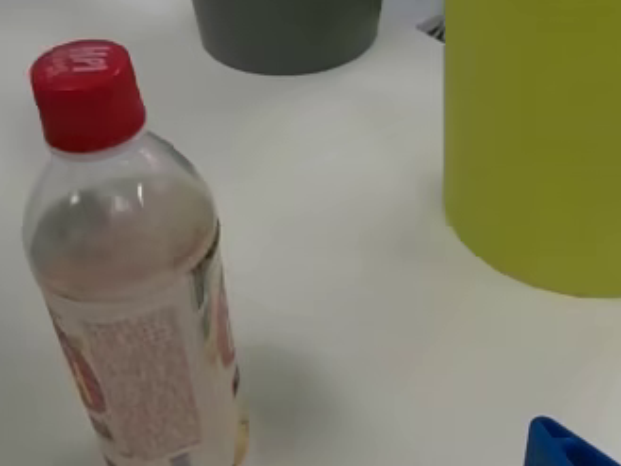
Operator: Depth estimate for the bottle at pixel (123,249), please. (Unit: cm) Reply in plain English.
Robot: Approximately 23.3cm.
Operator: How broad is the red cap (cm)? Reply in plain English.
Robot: Somewhere near 2.8cm.
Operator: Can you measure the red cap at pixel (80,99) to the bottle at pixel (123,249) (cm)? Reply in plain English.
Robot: approx 5.0cm
